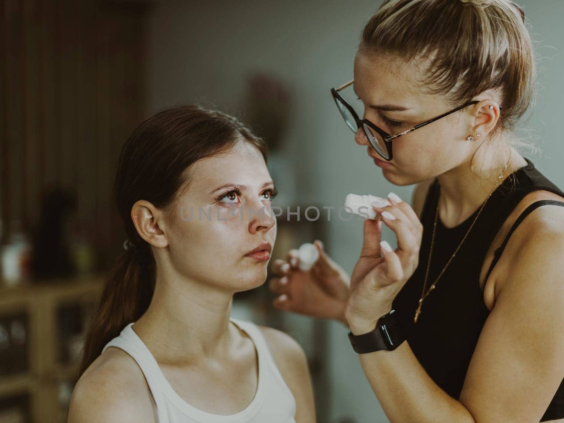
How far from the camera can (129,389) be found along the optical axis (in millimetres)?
1094

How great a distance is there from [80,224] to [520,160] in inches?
124

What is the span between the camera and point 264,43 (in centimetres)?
337

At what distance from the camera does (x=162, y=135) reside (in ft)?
4.04

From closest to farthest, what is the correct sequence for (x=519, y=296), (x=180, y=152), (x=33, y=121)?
(x=519, y=296) < (x=180, y=152) < (x=33, y=121)

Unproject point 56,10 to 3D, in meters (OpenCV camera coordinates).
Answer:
(-1.38, -1.23, 3.54)

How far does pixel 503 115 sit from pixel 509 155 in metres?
0.09

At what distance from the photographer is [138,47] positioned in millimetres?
4071

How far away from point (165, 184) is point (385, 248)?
19.0 inches

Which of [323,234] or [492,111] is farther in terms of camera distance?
[323,234]

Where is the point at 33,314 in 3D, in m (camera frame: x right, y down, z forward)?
(-1.29, 0.53, 3.00)

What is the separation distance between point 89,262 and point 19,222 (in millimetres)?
461

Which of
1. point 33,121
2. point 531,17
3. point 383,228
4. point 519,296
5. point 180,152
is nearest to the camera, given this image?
point 519,296

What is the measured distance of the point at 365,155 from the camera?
296cm

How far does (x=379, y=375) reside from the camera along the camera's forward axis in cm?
113

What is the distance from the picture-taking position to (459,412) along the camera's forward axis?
1.07m

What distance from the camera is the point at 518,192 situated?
1.17 meters

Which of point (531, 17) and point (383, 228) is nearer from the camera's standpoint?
point (531, 17)

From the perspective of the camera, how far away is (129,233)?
53.4 inches

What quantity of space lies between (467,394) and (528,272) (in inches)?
10.0

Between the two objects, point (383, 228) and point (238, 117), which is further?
point (383, 228)

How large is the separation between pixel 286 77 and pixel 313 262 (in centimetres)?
195

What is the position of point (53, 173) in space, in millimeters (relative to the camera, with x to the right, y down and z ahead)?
(-1416, -235, 3595)
